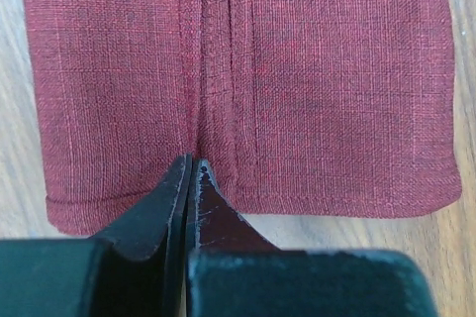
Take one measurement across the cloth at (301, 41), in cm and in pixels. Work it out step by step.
Real size ~ 16.6 cm
Edge pixels: (30, 48), (452, 38)
Size in pixels = sqrt((452 - 30)**2 + (48 - 38)**2) = 422 px
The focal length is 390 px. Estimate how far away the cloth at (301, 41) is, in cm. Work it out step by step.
Depth = focal length * real size / size in pixels = 390 * 16.6 / 422 = 15.3 cm
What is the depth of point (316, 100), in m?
0.156
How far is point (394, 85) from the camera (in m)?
0.154
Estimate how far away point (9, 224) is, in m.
0.170
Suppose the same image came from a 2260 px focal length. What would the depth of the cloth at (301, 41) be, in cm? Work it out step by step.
Depth = focal length * real size / size in pixels = 2260 * 16.6 / 422 = 88.9 cm
